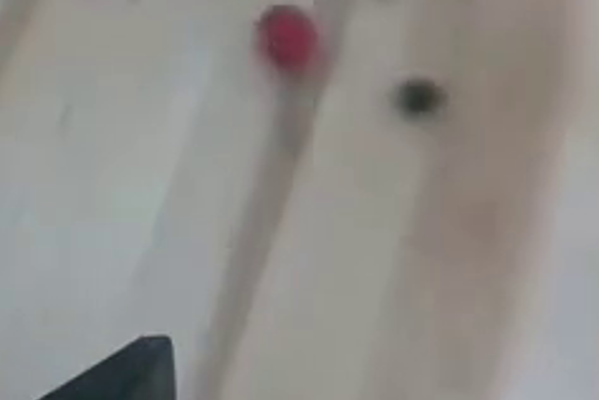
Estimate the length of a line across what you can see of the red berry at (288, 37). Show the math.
True size ~ 2.6 cm
Opposite edges: (264, 13), (313, 61)
Size in the image = sqrt((313 - 264)**2 + (61 - 13)**2) = 69 px
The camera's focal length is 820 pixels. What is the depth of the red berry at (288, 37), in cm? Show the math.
Depth = focal length * true size / size in the image = 820 * 2.6 / 69 = 30.9 cm
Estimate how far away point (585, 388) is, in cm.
28.7
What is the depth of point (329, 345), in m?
0.29
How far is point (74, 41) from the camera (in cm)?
32.1
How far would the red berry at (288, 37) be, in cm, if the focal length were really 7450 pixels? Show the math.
Depth = focal length * true size / size in the image = 7450 * 2.6 / 69 = 280.7 cm
